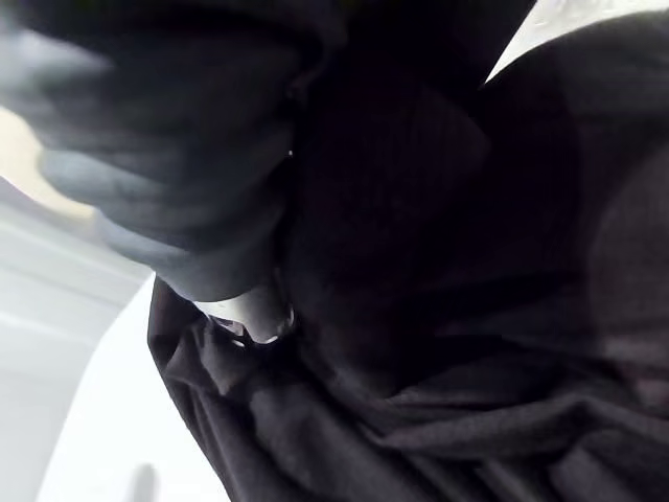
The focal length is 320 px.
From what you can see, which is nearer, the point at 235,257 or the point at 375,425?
the point at 235,257

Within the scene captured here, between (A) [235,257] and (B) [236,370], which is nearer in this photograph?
(A) [235,257]

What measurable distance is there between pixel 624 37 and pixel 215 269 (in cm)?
13.4

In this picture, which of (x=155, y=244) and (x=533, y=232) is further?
(x=533, y=232)

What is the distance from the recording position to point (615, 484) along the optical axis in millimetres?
67

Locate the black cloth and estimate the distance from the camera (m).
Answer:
[419, 397], 0.089 m

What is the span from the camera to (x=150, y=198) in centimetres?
5.7

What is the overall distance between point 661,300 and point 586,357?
22mm

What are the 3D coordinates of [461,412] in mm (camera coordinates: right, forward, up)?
(36, 84, -40)

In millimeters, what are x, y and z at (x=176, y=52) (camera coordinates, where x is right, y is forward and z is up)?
(-19, 40, 27)

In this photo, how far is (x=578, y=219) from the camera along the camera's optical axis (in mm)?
90

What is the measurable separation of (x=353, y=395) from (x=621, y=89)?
0.400 ft

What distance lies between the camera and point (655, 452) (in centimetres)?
6.5

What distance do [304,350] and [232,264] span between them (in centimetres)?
4.5

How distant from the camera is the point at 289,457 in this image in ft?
0.31

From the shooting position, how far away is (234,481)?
9.5 cm

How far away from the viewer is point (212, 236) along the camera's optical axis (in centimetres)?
6.7

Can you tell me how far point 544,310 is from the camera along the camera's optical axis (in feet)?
0.28
